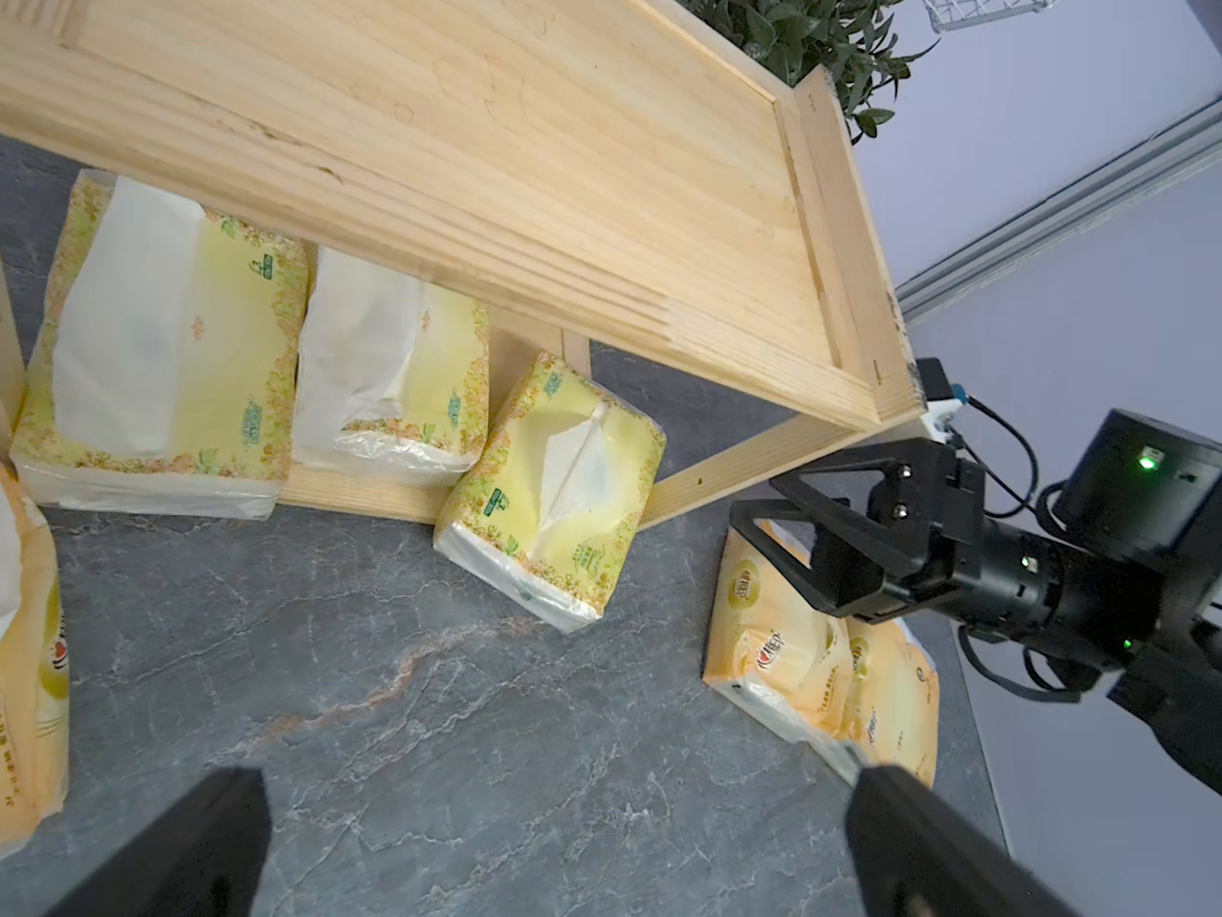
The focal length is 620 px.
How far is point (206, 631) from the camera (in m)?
0.289
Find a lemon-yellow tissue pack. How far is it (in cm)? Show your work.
Position in the image: (541, 515)
Edges: (503, 592), (620, 400)
Size in pixels = sqrt((620 - 503)^2 + (592 - 400)^2) = 225 px
Physical size: about 12.9 cm
Distance = focal length * physical size / size in pixels = 620 * 12.9 / 225 = 35.5 cm
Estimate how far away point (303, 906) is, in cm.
27.4
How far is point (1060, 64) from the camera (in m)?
0.573
